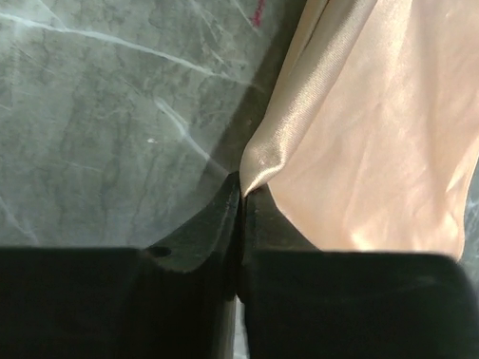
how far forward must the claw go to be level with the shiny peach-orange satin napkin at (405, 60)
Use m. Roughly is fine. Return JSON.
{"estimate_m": 0.09}
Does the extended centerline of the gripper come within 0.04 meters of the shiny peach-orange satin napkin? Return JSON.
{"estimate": false}
